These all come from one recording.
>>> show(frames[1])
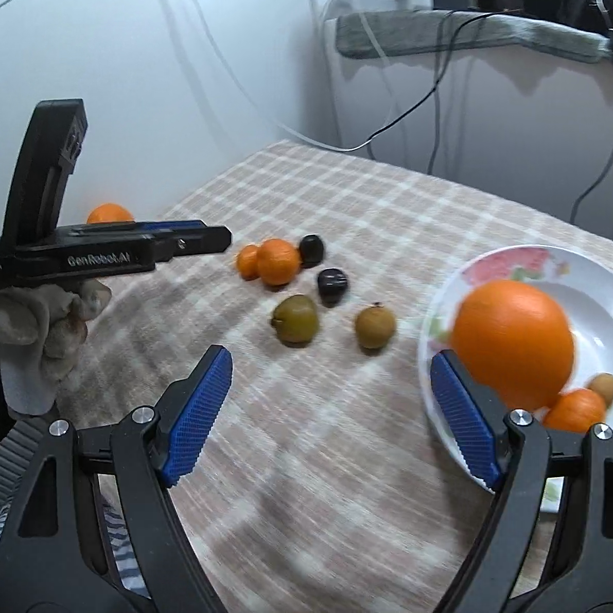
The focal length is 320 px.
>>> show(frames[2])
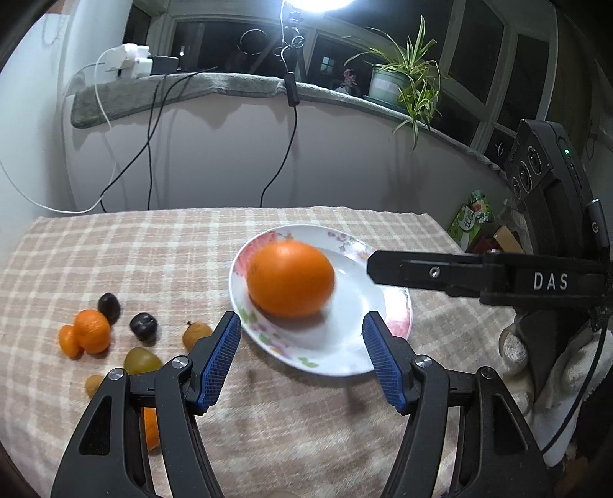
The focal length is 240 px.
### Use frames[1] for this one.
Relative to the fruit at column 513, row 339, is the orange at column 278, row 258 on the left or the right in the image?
left

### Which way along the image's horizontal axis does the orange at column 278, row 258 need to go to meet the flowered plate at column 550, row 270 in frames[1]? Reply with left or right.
right

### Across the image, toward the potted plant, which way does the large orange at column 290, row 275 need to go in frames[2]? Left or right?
right

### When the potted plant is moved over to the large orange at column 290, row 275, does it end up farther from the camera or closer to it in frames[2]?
closer

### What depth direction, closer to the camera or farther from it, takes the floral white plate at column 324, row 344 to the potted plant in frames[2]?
farther

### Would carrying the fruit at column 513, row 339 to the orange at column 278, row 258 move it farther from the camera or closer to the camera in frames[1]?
farther

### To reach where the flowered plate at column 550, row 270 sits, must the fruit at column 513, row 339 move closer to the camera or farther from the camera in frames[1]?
farther

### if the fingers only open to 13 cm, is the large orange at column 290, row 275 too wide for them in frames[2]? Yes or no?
No.

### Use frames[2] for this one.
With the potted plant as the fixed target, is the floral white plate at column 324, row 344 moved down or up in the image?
up

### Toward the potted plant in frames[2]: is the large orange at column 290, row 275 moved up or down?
up

